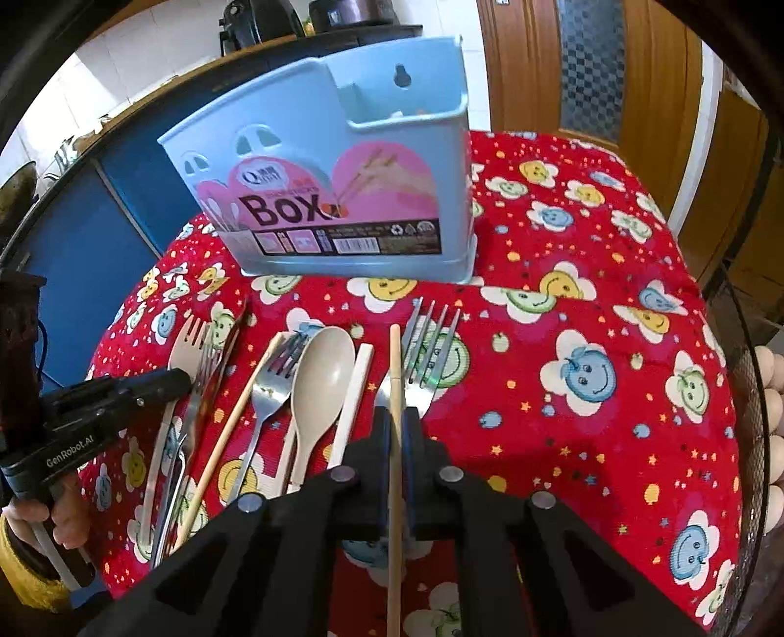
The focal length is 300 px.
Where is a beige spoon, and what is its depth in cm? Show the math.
Position in the image: (322, 377)
Endpoints: (291, 401), (338, 416)
Size in pixels = sqrt((338 - 291)^2 + (416 - 401)^2) = 49 px
Physical size ≈ 2.4 cm
Depth = focal length * physical size / size in pixels = 300 * 2.4 / 49 = 14.7 cm
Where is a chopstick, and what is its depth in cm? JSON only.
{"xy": [396, 397], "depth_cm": 12.7}
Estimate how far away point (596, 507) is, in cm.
8.7
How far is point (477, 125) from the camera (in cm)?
105.2
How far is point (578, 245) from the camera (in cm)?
17.5
